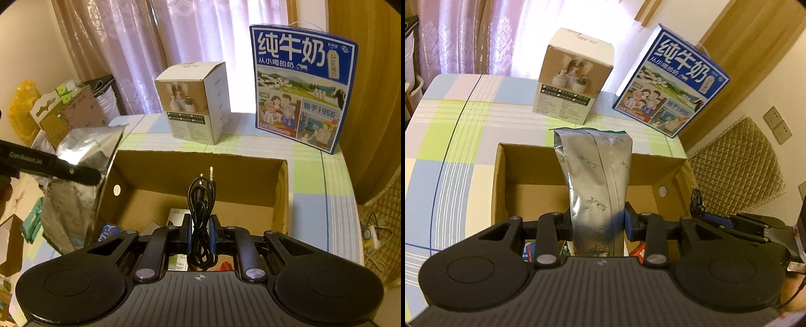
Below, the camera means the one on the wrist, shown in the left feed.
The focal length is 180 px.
Estimate how far from the lens the white product box at pixel x=195, y=102 is. I need it in cm. Return JSON.
Answer:
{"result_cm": 39.7}
Given 70 centimetres, is the spot at pixel x=172, y=160 nearer the camera than that? Return JSON.
Answer:
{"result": true}
how far away is the blue packet at pixel x=109, y=230 from the camera in this shot
I need it in cm. Return JSON.
Answer:
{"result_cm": 32.5}
Of the open cardboard box at pixel x=282, y=190 and the spot at pixel x=201, y=54, which sits deeper in the scene? Return JSON.
Answer:
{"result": "spot at pixel x=201, y=54"}
Quick one: depth of the white carton at pixel x=176, y=216 (cm)? Return JSON.
Answer:
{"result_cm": 35.7}
Say which is more distant from the camera: the blue milk carton case at pixel x=301, y=85 or the spot at pixel x=82, y=109. Return JSON.
Answer:
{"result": "spot at pixel x=82, y=109"}
